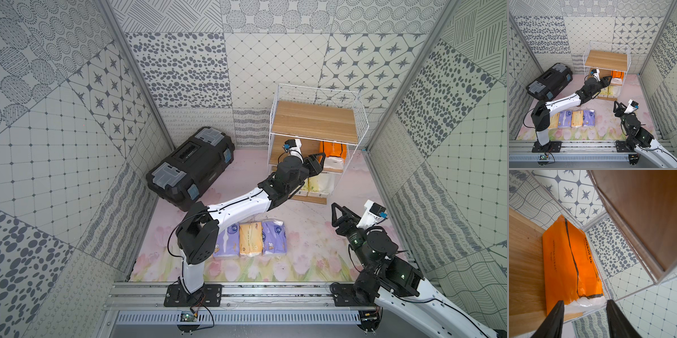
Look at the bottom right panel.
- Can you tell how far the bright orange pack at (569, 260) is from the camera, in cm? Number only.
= 13.6
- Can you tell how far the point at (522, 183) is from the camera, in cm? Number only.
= 29.4
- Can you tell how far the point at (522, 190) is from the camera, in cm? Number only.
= 31.0
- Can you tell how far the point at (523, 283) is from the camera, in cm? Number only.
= 12.0
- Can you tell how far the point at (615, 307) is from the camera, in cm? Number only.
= 8.3
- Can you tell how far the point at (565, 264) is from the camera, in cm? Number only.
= 13.3
